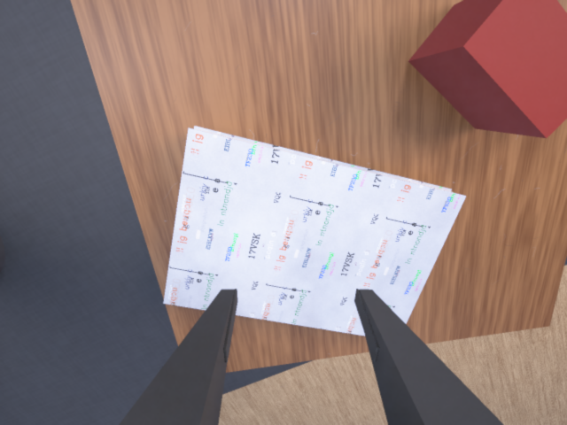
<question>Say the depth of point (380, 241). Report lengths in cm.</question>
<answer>Roughly 25.2 centimeters.</answer>
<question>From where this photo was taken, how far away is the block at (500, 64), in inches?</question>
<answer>Roughly 6.6 inches.</answer>
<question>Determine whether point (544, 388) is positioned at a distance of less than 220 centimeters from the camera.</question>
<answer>Yes.</answer>
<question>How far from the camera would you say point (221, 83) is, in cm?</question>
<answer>Roughly 22.2 centimeters.</answer>
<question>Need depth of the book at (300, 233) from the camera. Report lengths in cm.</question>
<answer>Roughly 24.5 centimeters.</answer>
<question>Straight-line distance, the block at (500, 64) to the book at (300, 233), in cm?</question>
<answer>Roughly 16.4 centimeters.</answer>
